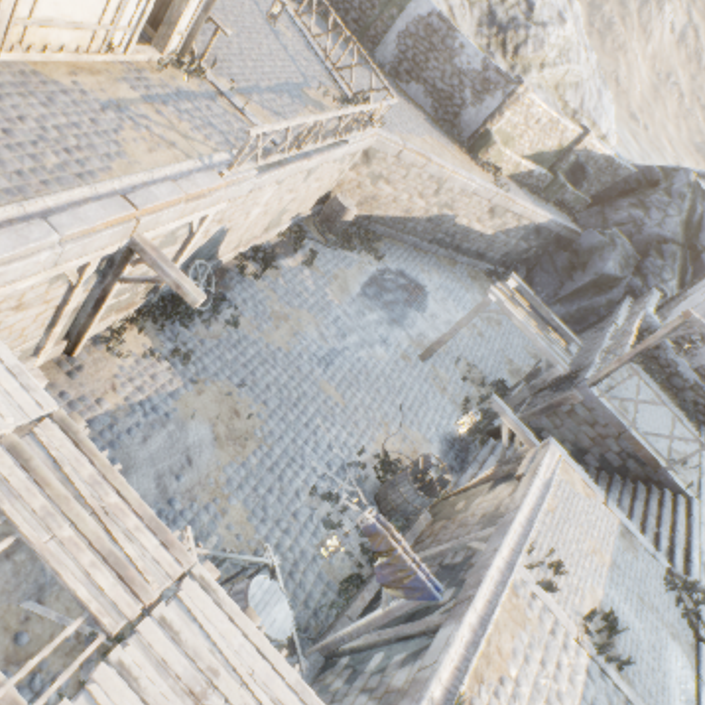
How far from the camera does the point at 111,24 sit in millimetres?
11741

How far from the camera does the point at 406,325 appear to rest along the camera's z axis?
21640 millimetres

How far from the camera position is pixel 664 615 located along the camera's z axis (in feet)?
41.3

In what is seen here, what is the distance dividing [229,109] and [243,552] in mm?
10034

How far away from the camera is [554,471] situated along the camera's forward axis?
1342 cm

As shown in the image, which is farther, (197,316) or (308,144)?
(308,144)

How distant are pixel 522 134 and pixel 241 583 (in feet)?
87.3

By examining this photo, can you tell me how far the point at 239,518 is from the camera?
449 inches

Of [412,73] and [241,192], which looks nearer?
[241,192]

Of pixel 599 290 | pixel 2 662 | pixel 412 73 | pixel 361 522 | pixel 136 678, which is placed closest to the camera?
pixel 136 678

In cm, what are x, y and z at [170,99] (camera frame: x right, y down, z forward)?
(-386, -524, 1309)

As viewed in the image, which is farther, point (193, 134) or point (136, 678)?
point (193, 134)

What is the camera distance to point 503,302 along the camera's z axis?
62.9ft

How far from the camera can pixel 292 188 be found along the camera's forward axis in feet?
56.2

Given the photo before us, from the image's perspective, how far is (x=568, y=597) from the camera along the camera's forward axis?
10.7 m

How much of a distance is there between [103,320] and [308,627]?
6950 mm

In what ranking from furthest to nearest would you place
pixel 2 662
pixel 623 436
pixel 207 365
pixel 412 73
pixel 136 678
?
pixel 412 73 > pixel 623 436 > pixel 207 365 > pixel 2 662 > pixel 136 678

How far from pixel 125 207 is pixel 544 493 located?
9090 mm

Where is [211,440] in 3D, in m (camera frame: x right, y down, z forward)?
(-2.85, 1.77, 12.22)

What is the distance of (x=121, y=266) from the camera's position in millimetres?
10021

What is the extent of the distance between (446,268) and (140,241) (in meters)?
19.5

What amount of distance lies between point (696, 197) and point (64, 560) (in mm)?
34428

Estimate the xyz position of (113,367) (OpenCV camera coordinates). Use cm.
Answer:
(-468, 30, 1171)
